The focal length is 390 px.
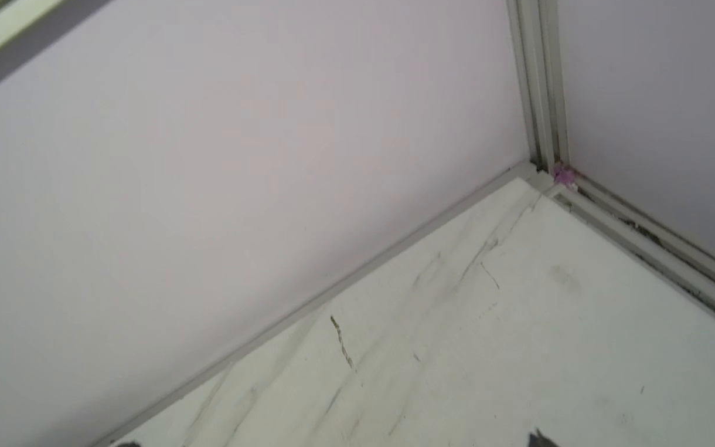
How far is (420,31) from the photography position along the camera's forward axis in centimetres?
40.0

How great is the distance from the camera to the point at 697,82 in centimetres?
32.2

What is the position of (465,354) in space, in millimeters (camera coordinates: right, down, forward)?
(102, 117, 384)

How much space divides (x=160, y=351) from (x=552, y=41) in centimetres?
55.2

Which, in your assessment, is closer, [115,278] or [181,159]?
[181,159]

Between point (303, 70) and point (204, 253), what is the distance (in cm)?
21.2

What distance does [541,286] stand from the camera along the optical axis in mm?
399

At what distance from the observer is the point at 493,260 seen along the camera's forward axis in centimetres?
43.8

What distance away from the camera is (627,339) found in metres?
0.340

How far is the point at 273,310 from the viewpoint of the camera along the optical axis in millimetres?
508

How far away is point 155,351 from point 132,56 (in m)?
0.325

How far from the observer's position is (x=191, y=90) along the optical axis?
34.4 centimetres

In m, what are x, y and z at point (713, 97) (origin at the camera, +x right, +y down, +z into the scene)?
(0.262, -0.087, 0.317)

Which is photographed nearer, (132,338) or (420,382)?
(420,382)

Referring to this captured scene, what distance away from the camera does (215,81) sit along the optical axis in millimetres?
347

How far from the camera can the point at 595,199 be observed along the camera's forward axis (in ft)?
1.596

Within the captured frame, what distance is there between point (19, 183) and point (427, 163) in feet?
1.353

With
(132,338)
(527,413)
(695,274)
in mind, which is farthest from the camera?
(132,338)

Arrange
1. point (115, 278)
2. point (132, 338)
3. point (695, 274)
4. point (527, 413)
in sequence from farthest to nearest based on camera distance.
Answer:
point (132, 338), point (115, 278), point (695, 274), point (527, 413)

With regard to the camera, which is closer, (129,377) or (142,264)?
(142,264)

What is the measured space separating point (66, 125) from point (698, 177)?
1.786ft

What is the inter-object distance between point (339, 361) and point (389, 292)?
94 millimetres

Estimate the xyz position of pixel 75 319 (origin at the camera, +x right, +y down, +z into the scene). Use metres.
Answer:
(-0.313, 0.100, 0.409)
